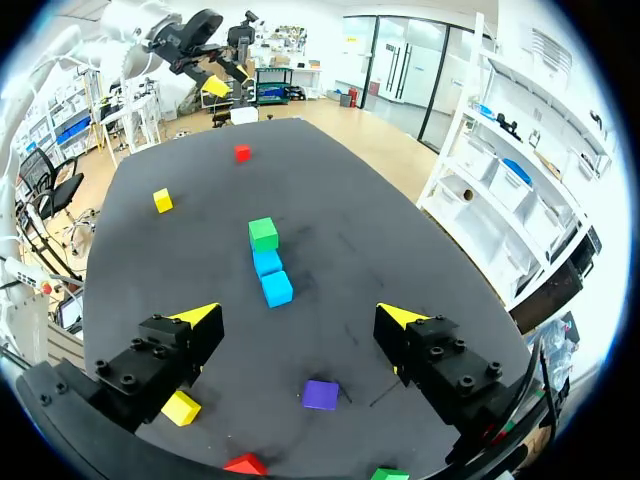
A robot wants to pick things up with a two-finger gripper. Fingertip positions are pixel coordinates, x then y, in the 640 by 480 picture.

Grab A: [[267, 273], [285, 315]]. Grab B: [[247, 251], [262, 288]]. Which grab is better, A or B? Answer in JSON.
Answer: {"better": "A", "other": "finger_hits_object"}

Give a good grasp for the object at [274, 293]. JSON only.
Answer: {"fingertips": [[257, 299], [296, 286]]}

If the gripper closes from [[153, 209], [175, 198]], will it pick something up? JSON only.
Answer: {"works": true}

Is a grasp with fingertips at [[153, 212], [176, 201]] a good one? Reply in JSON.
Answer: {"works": true}

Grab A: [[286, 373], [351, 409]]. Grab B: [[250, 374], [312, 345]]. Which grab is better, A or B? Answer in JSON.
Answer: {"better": "A", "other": "misses"}

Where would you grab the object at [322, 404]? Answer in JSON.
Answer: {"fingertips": [[292, 390], [342, 397]]}

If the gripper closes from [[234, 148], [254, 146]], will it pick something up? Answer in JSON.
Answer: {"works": false, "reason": "misses"}

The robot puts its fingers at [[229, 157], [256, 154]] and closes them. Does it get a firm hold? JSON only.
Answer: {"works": true}

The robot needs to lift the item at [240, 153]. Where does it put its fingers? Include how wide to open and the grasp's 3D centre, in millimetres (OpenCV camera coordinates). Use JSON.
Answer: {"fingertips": [[231, 157], [253, 154]], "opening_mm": 54, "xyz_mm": [-156, -189, 476]}

